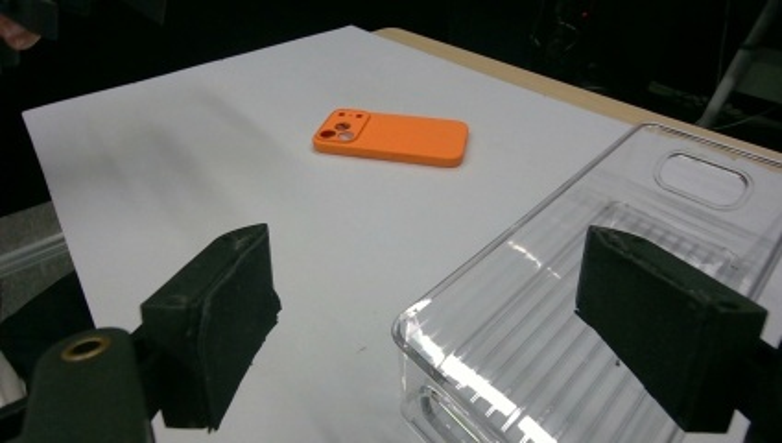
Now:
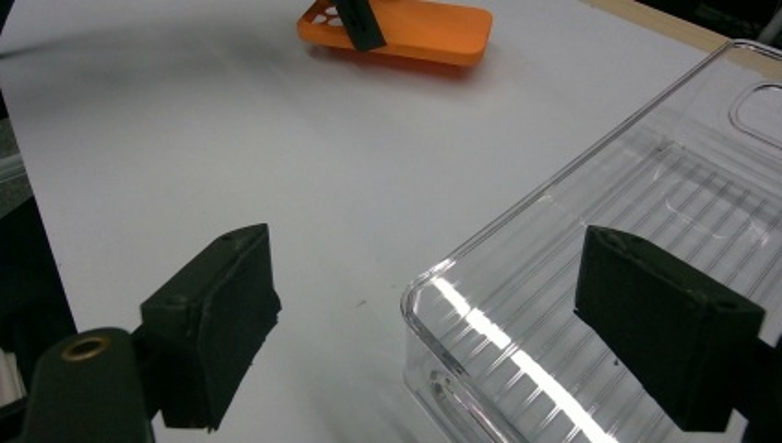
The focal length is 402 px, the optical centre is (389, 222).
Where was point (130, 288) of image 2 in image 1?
hidden
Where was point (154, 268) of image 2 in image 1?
hidden
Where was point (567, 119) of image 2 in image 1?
[528, 186]
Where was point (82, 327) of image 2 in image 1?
hidden
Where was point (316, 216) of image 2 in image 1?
[319, 278]
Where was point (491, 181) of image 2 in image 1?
[467, 241]
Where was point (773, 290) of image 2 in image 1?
hidden
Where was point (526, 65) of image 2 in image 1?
[492, 144]
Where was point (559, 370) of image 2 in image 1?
[534, 395]
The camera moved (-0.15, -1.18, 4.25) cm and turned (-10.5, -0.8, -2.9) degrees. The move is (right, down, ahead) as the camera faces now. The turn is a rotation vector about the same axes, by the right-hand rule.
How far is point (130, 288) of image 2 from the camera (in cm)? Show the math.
Same point in image 1: hidden, so can't triangulate
Depth ≈ 20.9 cm
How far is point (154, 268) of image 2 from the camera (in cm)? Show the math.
Same point in image 1: hidden, so can't triangulate
Depth ≈ 21.7 cm
